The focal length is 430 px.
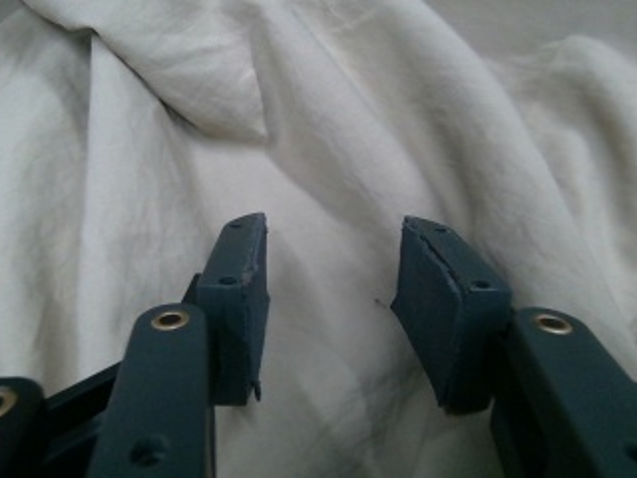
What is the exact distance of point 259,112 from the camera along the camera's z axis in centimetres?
17.4

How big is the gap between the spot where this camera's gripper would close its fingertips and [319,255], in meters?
0.045

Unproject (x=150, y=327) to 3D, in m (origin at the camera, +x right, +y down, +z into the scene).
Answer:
(-0.027, 0.014, 0.069)

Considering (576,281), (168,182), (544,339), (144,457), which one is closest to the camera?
(144,457)

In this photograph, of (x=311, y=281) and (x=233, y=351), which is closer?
(x=233, y=351)

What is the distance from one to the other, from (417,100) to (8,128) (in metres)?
0.173

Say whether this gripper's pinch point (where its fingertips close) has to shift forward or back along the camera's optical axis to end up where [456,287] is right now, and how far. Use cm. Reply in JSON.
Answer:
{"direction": "back", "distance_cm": 3.4}

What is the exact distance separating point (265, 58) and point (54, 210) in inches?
4.12

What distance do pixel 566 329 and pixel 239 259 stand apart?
58 millimetres

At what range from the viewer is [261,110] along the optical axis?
0.175 meters

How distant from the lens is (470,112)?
15.1 centimetres

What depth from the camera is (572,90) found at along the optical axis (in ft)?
0.565

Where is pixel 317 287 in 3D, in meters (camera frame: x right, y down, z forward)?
(-0.001, 0.017, 0.150)

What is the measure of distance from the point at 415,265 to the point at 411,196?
0.062 m

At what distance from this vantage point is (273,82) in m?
0.170

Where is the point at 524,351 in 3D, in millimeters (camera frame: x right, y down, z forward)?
(32, 17, 68)

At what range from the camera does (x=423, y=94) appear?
0.166 meters

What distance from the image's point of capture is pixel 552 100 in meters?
0.175

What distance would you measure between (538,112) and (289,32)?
0.104 m

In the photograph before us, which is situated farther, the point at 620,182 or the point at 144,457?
the point at 620,182

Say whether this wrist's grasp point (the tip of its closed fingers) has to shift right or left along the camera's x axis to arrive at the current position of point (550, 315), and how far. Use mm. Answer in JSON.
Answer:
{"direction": "right", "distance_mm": 36}

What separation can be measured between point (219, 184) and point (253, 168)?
0.015 m

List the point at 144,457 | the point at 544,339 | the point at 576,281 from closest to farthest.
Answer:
the point at 144,457 → the point at 544,339 → the point at 576,281

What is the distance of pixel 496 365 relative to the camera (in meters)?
0.076

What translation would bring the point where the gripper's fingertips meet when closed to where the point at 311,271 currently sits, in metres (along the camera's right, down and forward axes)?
(-0.006, 0.005, 0.041)

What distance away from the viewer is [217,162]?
0.175 m

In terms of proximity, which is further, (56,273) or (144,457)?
(56,273)
